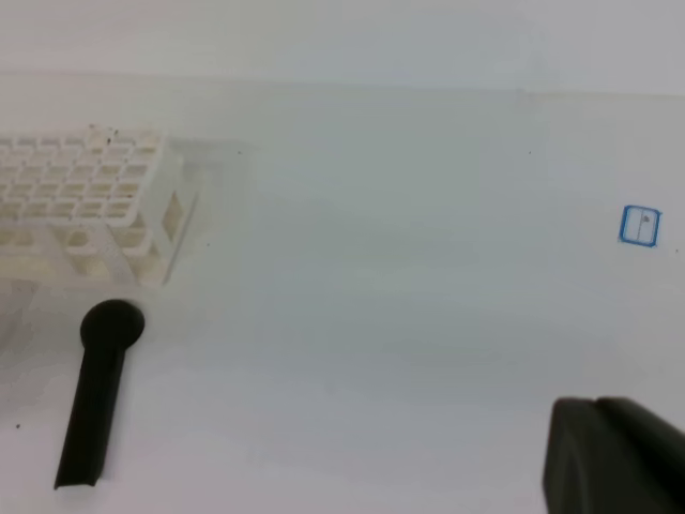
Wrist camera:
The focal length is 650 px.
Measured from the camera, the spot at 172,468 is 38 cm away.
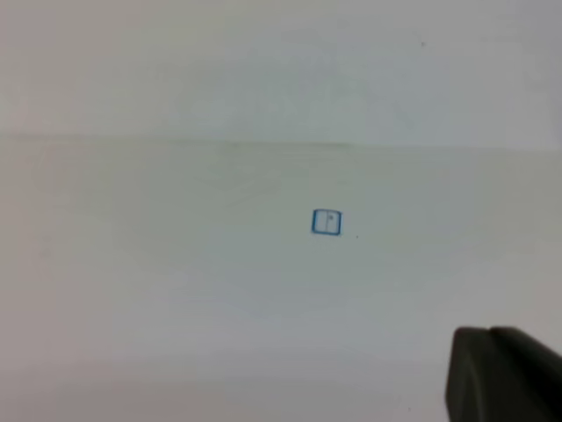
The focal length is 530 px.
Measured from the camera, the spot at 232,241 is 42 cm away.
